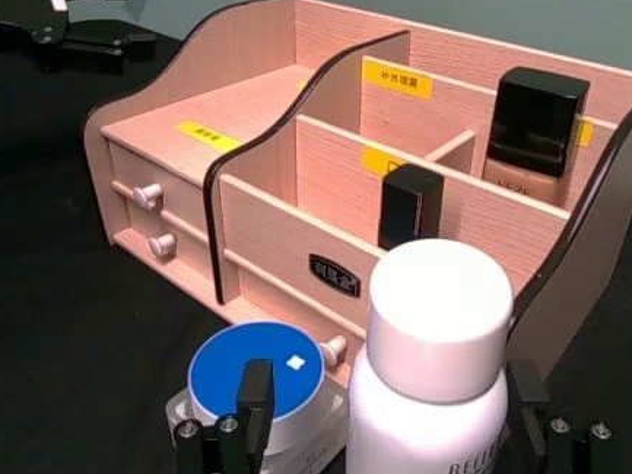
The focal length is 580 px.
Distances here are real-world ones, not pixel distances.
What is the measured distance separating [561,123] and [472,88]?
0.232 feet

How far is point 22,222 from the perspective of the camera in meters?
0.422

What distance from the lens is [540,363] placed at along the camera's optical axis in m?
0.266

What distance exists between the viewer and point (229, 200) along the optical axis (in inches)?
11.66

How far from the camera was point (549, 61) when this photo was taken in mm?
317

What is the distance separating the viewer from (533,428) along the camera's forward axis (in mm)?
143

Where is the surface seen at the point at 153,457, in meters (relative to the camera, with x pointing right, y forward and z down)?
(-0.071, 0.266, 0.097)

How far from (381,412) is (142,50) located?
0.339 meters

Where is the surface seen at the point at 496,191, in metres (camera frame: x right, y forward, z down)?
(0.081, 0.251, -0.020)

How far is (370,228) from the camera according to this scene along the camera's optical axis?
31.6 centimetres

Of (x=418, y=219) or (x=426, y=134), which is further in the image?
(x=426, y=134)

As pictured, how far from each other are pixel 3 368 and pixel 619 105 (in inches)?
13.99

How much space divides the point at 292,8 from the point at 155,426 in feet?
1.014

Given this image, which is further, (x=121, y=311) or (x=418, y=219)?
(x=121, y=311)

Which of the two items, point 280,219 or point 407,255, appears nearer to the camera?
point 407,255

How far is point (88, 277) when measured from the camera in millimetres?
369

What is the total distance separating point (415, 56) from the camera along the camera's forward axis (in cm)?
37.7

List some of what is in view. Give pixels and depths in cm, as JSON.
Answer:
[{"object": "white facial cleanser bottle", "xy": [432, 356], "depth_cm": 13.1}]
